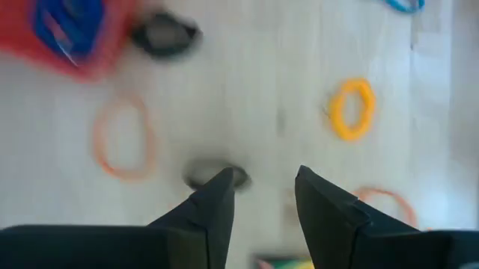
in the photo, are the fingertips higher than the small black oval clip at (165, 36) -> No.
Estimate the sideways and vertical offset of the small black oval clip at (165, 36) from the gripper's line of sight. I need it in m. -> 0.07 m to the left / 0.07 m up.
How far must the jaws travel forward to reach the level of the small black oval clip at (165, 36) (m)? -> About 0.11 m.
